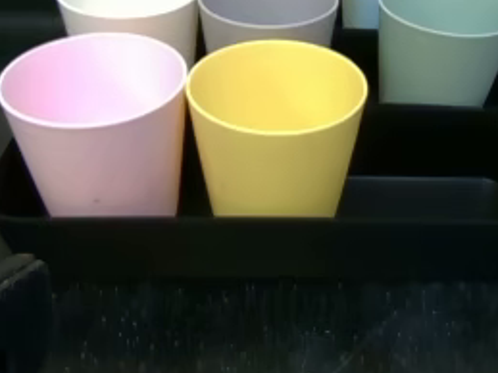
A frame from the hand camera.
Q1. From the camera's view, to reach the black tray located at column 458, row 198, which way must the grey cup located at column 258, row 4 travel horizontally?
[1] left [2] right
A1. [2]

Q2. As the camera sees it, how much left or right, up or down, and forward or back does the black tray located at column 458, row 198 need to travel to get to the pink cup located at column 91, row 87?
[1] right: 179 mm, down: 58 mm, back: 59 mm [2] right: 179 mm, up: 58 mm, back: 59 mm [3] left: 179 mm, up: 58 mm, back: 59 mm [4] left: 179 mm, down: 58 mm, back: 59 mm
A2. [3]

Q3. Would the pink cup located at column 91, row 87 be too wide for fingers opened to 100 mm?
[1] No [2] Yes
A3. [1]

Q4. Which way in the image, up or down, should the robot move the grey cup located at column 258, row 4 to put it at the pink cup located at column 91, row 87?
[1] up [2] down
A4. [2]

